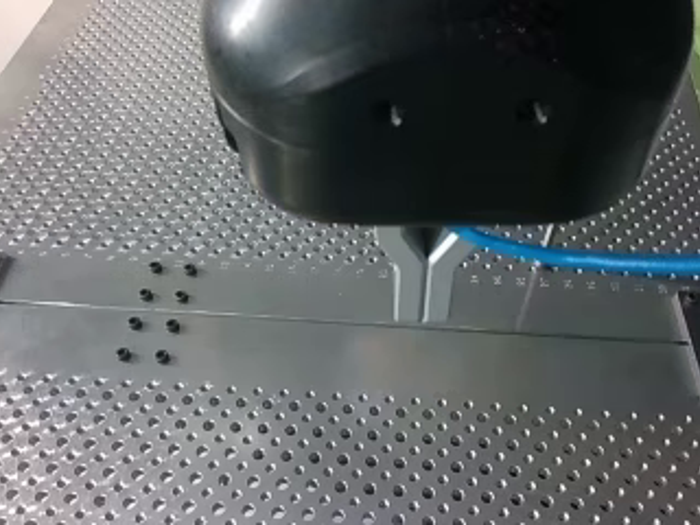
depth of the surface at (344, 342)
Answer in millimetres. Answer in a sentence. Measured from the camera, the surface at (344, 342) is 530 millimetres away.
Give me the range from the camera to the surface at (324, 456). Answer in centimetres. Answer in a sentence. From where the picture was taken, the surface at (324, 456) is about 47 centimetres away.
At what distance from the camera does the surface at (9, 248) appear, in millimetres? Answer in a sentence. Looking through the camera, the surface at (9, 248) is about 600 millimetres away.
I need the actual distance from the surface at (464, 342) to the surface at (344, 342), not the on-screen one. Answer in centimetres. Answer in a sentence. The surface at (344, 342) lies at a distance from the surface at (464, 342) of about 10 centimetres.
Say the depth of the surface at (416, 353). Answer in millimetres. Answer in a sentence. The distance between the lens and the surface at (416, 353) is 523 millimetres.
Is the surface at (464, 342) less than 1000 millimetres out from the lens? yes
